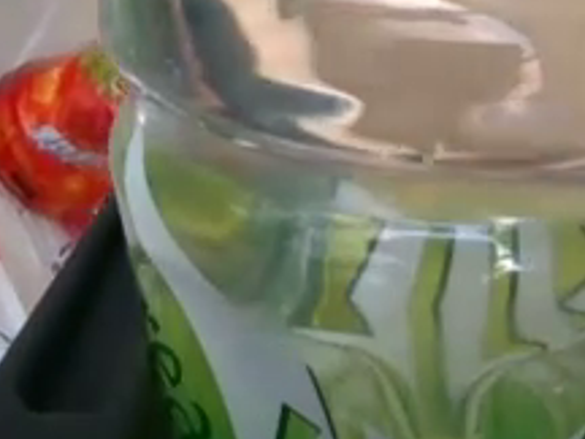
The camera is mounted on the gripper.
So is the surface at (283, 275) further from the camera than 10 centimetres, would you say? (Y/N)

N

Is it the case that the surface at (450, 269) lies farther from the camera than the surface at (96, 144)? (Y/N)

N

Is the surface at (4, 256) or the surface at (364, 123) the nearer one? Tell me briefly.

The surface at (364, 123).

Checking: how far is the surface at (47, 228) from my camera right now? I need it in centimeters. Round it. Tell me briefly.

About 38 centimetres.

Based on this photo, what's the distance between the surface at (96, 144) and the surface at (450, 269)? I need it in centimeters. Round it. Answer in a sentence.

I'd say 30 centimetres.

